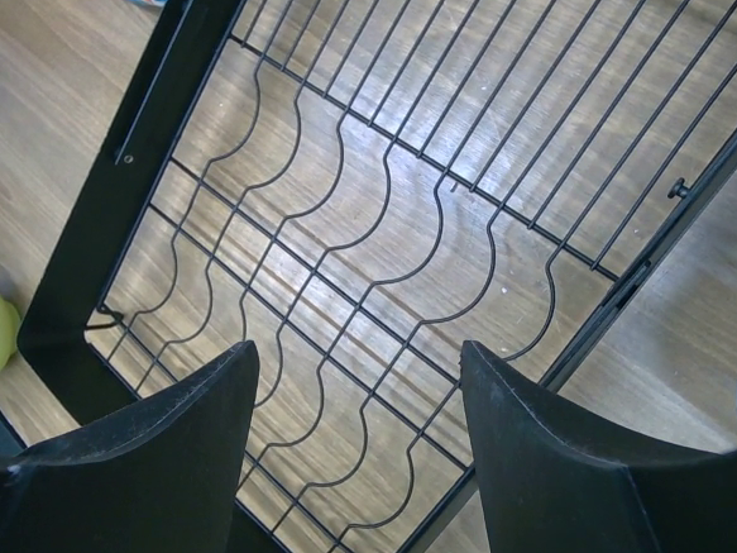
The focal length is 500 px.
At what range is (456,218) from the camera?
285 millimetres

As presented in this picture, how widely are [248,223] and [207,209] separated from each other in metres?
0.037

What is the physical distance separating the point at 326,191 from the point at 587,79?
0.530ft

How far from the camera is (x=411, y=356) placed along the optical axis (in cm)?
29.8

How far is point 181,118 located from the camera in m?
0.347

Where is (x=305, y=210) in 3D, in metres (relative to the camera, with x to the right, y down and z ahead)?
(-0.041, -0.043, 0.327)

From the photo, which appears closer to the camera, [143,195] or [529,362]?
[529,362]

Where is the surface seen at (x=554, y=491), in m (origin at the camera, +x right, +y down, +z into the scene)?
(0.027, 0.031, 0.071)

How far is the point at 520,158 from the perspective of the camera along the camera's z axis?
27.0cm

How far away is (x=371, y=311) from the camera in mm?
309

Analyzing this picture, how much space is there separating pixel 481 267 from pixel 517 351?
0.051 metres

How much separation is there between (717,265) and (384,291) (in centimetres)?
17.4

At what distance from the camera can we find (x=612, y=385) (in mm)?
253

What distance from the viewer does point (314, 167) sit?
12.74 inches

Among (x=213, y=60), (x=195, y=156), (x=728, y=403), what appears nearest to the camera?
(x=728, y=403)

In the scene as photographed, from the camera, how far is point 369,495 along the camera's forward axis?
312 millimetres

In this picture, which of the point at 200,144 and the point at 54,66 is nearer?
the point at 200,144

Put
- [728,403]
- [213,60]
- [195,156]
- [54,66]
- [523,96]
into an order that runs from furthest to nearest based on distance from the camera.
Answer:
[54,66]
[195,156]
[213,60]
[523,96]
[728,403]

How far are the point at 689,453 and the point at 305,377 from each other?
0.281 meters

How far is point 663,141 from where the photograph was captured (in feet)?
0.791

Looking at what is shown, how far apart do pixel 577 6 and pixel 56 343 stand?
15.63 inches

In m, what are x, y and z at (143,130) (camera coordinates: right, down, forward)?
(-0.145, -0.094, 0.323)

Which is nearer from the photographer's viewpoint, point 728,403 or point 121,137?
point 728,403
